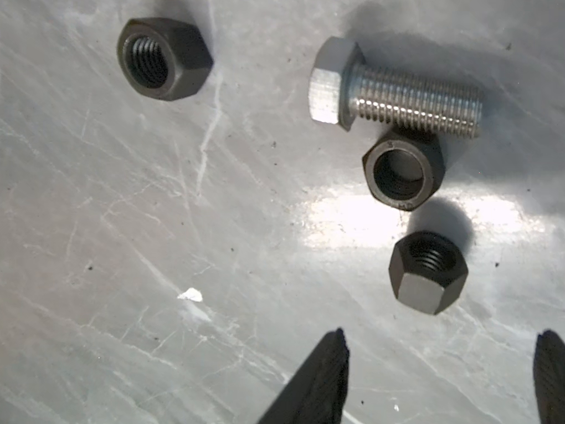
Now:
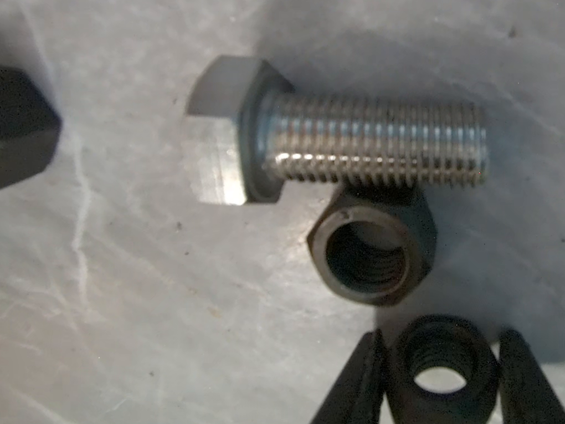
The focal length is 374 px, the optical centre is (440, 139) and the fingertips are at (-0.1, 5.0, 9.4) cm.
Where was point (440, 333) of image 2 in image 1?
[434, 243]
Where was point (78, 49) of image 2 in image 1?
[235, 18]
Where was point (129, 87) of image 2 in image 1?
[261, 47]
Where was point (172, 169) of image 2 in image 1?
[277, 105]
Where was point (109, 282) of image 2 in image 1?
[218, 177]
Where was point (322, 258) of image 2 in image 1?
[371, 171]
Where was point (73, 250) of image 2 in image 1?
[200, 151]
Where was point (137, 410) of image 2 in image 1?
[216, 276]
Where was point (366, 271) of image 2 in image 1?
[395, 186]
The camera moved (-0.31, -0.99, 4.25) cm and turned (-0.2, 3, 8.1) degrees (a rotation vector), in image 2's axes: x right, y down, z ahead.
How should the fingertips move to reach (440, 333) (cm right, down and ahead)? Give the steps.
In image 1: (434, 243)
Lens distortion: small
Without the rotation = (434, 243) rotated by (0.2, -3, -8.1) degrees = (429, 243)
Parallax in y = 243 - 333 = -90 px
Pixels from centre = 243 - 139 = 104 px
Depth = (focal length · move down - pixels from centre · move ahead) / parallax = (374 · (-0.99) - 104 · 4.25) / (-90) = (-370.26 - 442) / (-90) = -812.26 / (-90) = 9.0 cm
Right of the camera ≈ 0.0 cm
Down from the camera ≈ 4.4 cm
From the fingertips = (right, down, depth) - fingertips = (0.0, 4.4, 9.0) - (-0.1, 5.0, 9.4) = (0.1, -0.6, -0.4) cm
If I closed now, would that point be between the fingertips? yes
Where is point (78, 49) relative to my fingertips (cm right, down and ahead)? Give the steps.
In image 1: (235, 18)
Lens distortion: small
Without the rotation = (235, 18) rotated by (0.2, -3, -8.1) degrees = (193, 45)
Parallax in x = 193 - 78 = 115 px
Pixels from centre = 193 - 440 = -247 px
Depth = (focal length · move right - pixels from centre · move ahead) / parallax = (374 · (-0.31) - (-247) · 4.25) / 115 = (-115.94 - (-1049.75)) / 115 = 933.81 / 115 = 8.1 cm
Right of the camera ≈ -7.9 cm
Down from the camera ≈ -1.8 cm
From the fingertips = (right, down, depth) - fingertips = (-7.9, -1.8, 8.1) - (-0.1, 5.0, 9.4) = (-7.8, -6.8, -1.3) cm
If I closed now, would that point be between the fingertips? no
